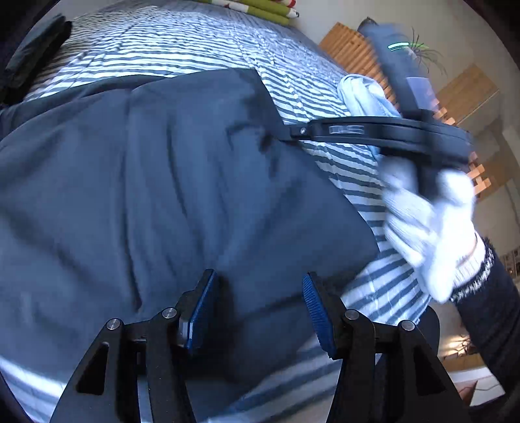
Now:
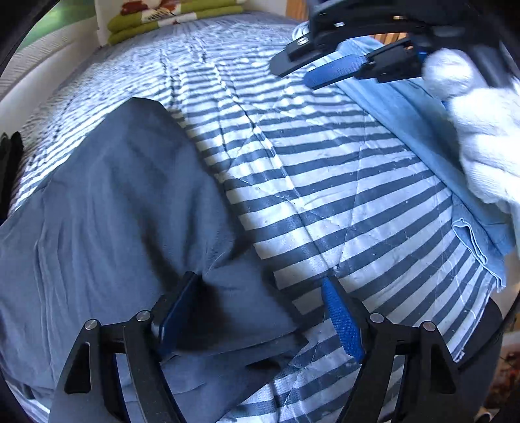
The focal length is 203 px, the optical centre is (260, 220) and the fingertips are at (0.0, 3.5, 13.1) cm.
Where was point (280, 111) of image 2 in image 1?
[340, 148]
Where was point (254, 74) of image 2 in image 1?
[312, 98]
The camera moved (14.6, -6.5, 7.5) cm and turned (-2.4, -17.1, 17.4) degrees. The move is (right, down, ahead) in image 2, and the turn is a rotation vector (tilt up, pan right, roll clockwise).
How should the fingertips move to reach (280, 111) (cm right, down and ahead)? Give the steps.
Match in image 1: (340, 148)
Lens distortion: too large to triangulate
Depth ~ 11.6 cm
Right of the camera ~ 1.3 cm
Down from the camera ~ -7.0 cm
Offset = (right, down, depth) - fingertips = (1.3, -7.0, 11.6) - (0.0, 3.5, 13.1) = (1.3, -10.5, -1.5) cm
Between the fingers? no
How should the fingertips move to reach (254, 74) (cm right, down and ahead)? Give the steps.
Match in image 1: (312, 98)
Lens distortion: too large to triangulate
Depth ~ 13.8 cm
Right of the camera ~ -0.5 cm
Down from the camera ~ -12.3 cm
Offset = (right, down, depth) - fingertips = (-0.5, -12.3, 13.8) - (0.0, 3.5, 13.1) = (-0.5, -15.8, 0.7) cm
Between the fingers? no
